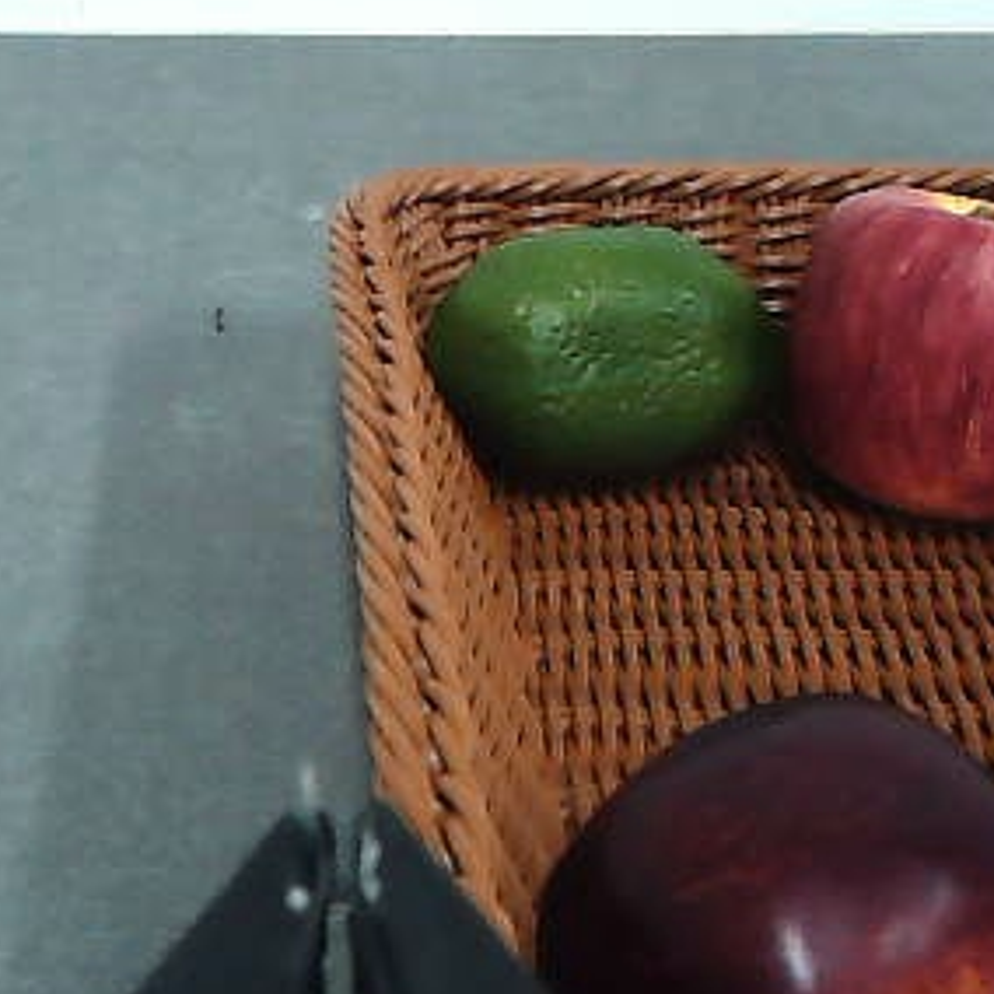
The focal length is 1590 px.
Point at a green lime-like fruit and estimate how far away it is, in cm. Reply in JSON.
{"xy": [596, 355], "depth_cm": 34.6}
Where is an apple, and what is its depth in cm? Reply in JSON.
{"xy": [964, 348], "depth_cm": 32.6}
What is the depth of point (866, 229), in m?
0.345
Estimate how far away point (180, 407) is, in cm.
43.1
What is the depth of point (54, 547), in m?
0.373
